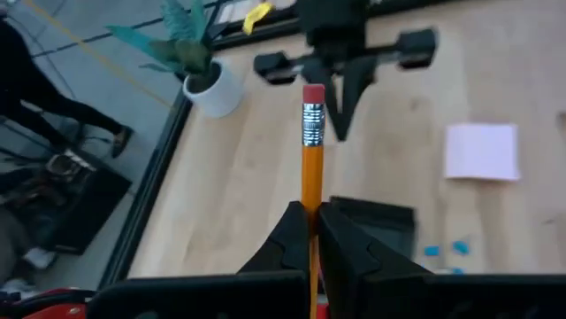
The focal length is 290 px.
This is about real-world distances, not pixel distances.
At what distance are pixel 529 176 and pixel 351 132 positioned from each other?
0.765 feet

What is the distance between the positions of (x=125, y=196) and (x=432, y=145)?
2053 mm

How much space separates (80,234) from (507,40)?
2.244 m

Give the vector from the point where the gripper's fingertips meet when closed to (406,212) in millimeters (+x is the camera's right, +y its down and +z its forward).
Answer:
(142, 44, 250)

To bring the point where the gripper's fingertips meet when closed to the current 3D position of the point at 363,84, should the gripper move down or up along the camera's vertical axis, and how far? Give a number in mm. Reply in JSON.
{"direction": "up", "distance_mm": 94}

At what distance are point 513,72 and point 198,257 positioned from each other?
0.552 m

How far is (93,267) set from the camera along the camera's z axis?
176.5cm

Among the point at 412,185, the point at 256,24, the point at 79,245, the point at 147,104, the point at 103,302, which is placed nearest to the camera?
the point at 103,302

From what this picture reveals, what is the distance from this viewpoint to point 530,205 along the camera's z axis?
1.071 feet

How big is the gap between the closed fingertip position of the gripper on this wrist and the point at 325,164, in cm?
35.0

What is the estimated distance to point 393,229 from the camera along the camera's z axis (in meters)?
0.362

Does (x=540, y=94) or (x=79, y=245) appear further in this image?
(x=79, y=245)

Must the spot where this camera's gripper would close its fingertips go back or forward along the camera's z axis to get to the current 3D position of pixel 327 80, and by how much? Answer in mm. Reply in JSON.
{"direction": "forward", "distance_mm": 166}

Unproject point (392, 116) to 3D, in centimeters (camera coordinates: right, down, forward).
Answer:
(16.8, -7.2, 44.9)

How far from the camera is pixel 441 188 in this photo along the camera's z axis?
372mm

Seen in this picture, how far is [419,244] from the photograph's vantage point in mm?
352

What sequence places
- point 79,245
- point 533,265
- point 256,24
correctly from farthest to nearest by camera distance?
point 79,245
point 256,24
point 533,265

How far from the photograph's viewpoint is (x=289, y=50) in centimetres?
62.1

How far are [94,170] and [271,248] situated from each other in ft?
6.863

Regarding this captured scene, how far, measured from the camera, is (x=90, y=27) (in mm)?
3856

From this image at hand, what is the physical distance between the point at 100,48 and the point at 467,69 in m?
4.085

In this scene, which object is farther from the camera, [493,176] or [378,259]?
[493,176]

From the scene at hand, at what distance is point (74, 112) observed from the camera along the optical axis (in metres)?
1.867

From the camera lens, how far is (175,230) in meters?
0.508

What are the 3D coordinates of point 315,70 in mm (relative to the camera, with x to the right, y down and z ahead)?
(29, -90, 281)

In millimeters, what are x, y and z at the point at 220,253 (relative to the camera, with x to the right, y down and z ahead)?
(-102, 145, 452)

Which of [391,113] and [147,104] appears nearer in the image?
[391,113]
